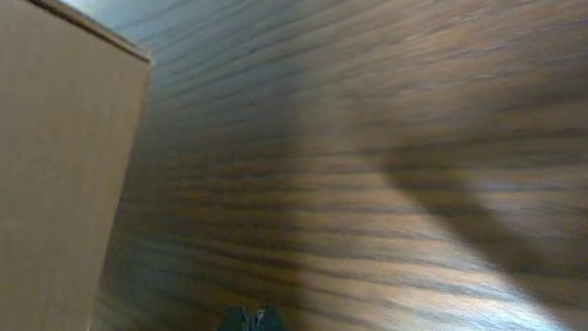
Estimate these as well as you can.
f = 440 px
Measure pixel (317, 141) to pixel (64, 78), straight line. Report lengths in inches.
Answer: I get 3.2 inches.
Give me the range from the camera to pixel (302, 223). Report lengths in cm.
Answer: The depth is 15.0 centimetres.
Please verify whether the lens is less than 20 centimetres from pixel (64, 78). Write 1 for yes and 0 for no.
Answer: 1
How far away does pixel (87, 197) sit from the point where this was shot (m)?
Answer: The depth is 0.096 metres.
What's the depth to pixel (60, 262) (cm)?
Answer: It's about 9.2 centimetres away.
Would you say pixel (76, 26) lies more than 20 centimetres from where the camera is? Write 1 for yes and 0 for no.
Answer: 0
